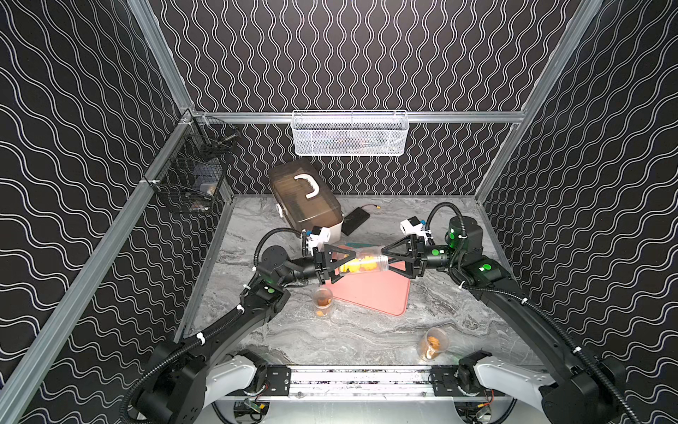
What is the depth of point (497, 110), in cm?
95.2
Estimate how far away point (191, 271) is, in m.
0.977
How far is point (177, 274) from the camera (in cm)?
88.8
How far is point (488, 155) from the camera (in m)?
1.096
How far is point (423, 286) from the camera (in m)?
0.952
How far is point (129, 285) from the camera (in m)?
0.687
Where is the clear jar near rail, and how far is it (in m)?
(434, 342), 0.773 m
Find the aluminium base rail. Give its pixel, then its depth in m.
(438, 381), 0.753 m
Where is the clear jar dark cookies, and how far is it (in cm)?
(322, 296), 92.6 cm
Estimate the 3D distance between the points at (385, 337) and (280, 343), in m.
0.333
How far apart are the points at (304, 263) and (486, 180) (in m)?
0.947
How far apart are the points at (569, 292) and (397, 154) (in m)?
0.662
